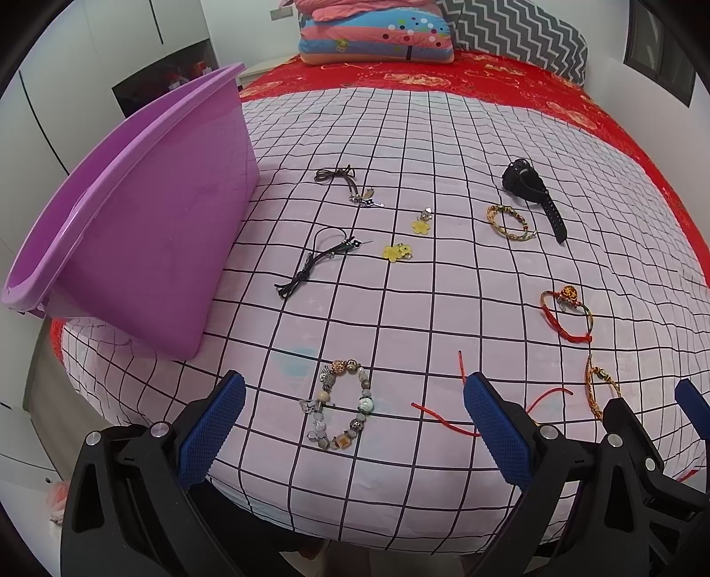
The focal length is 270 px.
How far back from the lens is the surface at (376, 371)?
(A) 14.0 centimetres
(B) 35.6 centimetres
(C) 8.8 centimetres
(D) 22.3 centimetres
(D) 22.3 centimetres
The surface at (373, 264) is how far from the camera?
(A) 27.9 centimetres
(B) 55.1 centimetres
(A) 27.9 centimetres
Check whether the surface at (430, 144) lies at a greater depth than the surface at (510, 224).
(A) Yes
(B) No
(A) Yes
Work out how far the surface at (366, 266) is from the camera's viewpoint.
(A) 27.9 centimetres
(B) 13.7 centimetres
(A) 27.9 centimetres
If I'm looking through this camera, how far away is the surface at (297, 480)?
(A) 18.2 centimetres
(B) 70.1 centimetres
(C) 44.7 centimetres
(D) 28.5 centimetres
(A) 18.2 centimetres
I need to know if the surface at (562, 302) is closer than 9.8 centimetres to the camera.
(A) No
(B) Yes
(A) No
